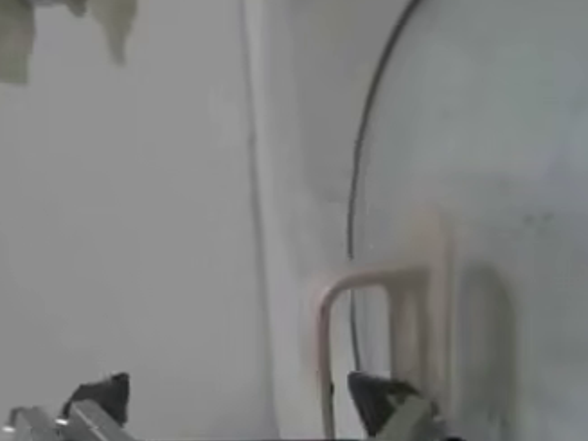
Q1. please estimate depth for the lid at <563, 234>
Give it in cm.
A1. It's about 19.2cm away.

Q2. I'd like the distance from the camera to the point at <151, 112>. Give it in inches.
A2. Estimated at 24.8in.

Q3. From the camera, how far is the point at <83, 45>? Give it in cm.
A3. Close to 60.7cm.

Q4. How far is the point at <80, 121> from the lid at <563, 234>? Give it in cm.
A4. Approximately 53.2cm.

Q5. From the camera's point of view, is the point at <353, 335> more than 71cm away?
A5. Nope.

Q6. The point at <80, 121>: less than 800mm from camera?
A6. Yep.

